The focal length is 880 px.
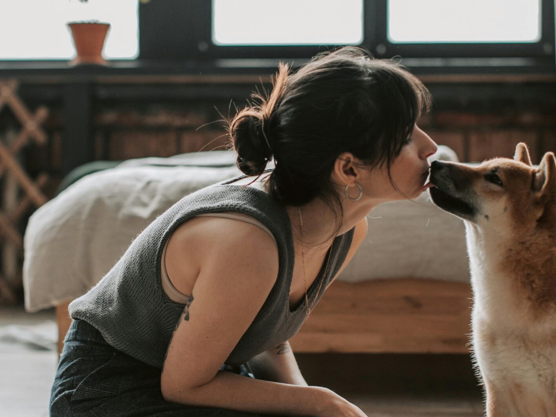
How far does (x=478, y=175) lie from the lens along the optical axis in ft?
3.82

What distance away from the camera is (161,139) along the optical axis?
11.9 ft

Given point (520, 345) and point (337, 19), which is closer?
point (520, 345)

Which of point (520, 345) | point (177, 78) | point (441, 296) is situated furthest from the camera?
point (177, 78)

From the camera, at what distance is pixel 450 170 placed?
3.79 ft

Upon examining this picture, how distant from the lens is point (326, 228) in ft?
3.91

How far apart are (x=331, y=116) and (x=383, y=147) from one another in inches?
3.2

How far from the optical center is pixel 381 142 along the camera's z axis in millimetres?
1099

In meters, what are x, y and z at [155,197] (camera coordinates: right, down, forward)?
(-0.27, -0.02, 1.95)

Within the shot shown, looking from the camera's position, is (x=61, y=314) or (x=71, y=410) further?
(x=61, y=314)

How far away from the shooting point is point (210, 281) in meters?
1.07

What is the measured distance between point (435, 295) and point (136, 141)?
205cm

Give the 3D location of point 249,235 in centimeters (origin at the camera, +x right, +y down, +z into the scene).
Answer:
(-4, 3, 108)

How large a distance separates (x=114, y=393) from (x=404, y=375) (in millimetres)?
1108

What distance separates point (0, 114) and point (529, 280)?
2.89 metres

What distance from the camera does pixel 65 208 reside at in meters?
1.95

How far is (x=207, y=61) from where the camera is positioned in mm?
3692

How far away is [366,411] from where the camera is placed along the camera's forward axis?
1.84 meters

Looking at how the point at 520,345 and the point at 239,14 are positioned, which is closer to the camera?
the point at 520,345

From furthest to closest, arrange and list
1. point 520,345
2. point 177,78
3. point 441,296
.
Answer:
point 177,78 > point 441,296 > point 520,345

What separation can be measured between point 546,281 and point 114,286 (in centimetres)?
58

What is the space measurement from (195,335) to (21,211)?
2547 mm

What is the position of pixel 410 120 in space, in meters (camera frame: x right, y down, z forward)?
(0.17, -0.11, 1.12)
